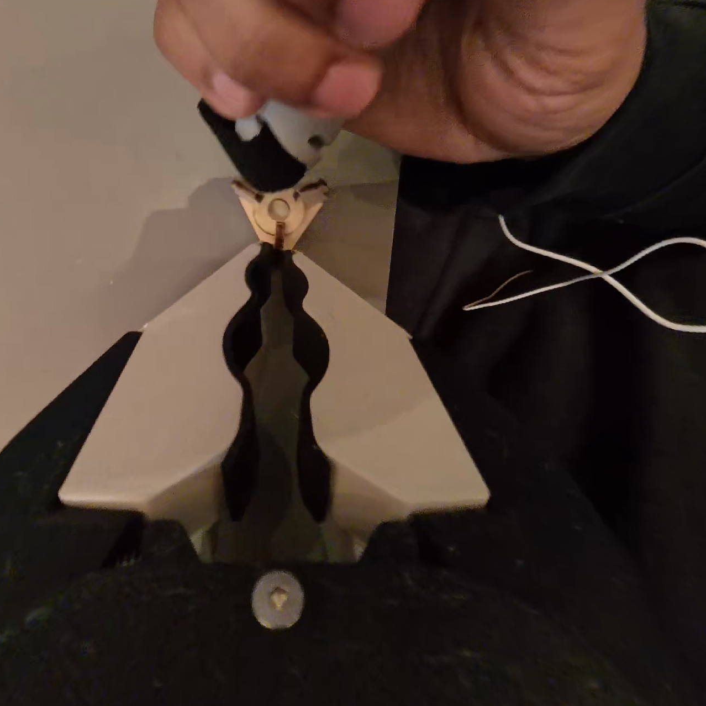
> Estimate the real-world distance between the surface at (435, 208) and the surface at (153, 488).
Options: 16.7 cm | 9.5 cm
16.7 cm
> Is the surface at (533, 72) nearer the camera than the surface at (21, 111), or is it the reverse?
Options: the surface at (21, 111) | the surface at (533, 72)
the surface at (533, 72)
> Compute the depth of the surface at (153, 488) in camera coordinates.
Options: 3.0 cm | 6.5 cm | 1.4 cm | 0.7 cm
6.5 cm
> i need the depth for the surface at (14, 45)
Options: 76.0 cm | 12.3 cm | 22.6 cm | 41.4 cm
12.3 cm
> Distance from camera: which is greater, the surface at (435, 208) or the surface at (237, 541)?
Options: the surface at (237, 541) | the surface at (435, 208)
the surface at (435, 208)
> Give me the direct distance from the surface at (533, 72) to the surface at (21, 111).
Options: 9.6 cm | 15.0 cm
15.0 cm
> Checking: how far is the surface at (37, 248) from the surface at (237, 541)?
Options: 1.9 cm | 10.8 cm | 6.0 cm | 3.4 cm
10.8 cm
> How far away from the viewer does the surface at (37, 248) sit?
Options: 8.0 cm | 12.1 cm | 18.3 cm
12.1 cm
